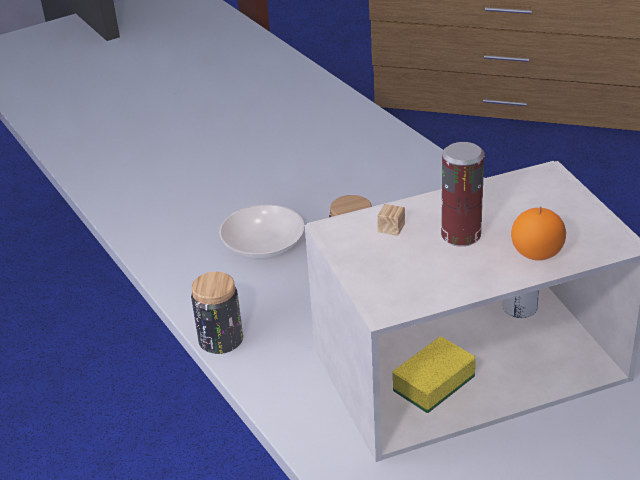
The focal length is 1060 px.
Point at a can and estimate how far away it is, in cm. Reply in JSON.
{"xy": [462, 193], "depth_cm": 134.9}
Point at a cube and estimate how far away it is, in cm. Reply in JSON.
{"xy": [391, 219], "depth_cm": 141.8}
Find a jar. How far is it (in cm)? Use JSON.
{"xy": [216, 312], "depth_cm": 154.6}
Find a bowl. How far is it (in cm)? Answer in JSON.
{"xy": [261, 230], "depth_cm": 184.9}
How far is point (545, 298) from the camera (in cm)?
165.0
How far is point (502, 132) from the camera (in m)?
3.248
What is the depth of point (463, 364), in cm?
148.4
